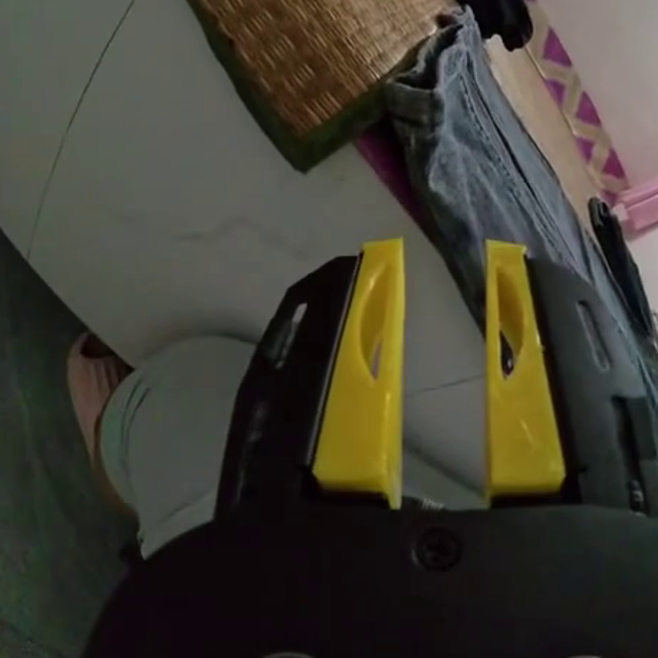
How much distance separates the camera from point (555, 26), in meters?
It's roughly 1.380m from the lens.
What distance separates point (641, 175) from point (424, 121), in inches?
roughly 93.3in
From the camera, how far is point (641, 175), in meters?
1.701m or so.
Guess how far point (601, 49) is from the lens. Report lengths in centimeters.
Its depth is about 134.9cm.
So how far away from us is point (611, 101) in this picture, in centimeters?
150.6cm from the camera.
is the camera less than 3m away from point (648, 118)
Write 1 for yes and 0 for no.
1
